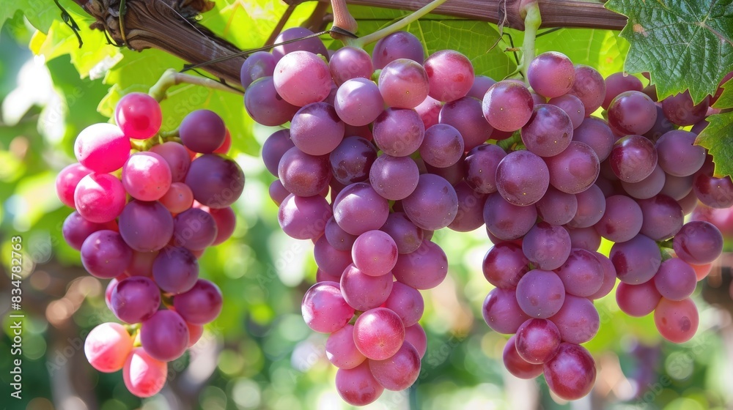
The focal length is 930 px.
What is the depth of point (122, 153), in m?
0.377
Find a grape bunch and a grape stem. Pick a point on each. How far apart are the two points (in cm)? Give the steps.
Grape bunch: at (150, 231), depth: about 37.7 cm
Grape stem: at (182, 79), depth: about 39.7 cm
Offset in the image plane: about 6.5 cm
Depth offset = 39.7 - 37.7 = 2.0 cm
Total distance = sqrt(offset in the image plane^2 + depth offset^2) = sqrt(6.5^2 + 2.0^2) = 6.8 cm
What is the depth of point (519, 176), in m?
0.316
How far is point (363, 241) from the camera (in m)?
0.319
